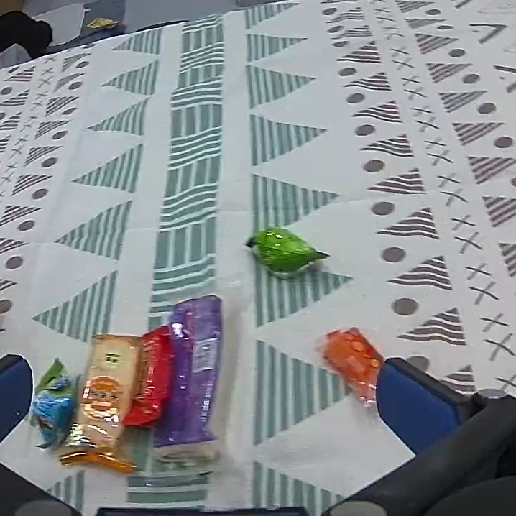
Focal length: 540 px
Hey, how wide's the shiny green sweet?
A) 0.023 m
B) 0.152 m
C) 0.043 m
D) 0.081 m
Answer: C)
